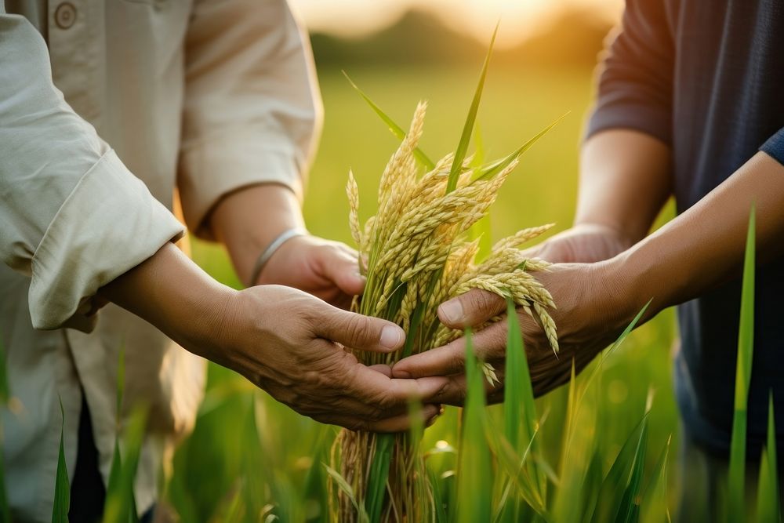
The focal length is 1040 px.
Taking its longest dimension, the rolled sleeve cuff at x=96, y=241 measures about 5.1 inches.
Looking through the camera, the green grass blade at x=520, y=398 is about 28.0 inches away.
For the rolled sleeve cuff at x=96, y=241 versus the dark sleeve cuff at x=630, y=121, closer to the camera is the rolled sleeve cuff.
